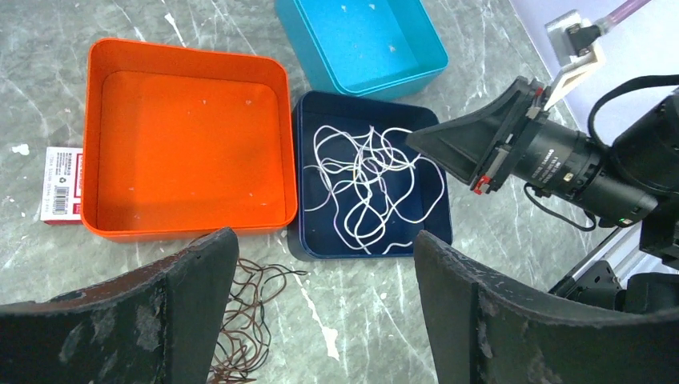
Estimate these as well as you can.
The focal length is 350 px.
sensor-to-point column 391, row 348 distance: 41 centimeters
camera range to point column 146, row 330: 8 centimeters
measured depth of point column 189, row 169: 37 centimeters
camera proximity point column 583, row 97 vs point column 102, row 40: Point column 102, row 40
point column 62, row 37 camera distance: 35 centimeters
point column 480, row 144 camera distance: 32 centimeters
